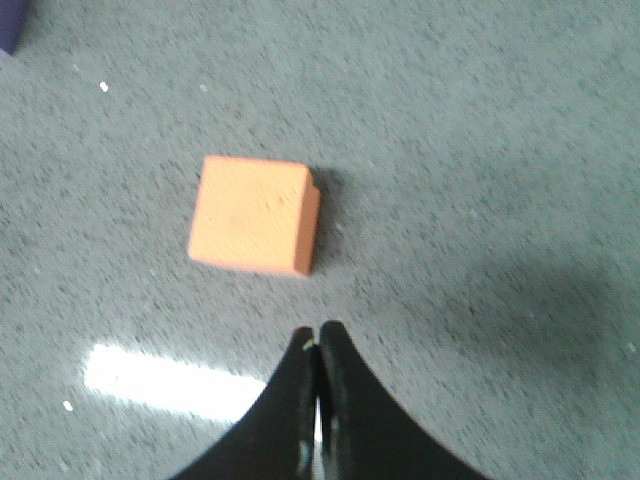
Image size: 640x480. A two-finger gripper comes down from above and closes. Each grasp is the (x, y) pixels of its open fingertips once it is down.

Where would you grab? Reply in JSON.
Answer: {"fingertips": [[238, 286], [278, 159]]}

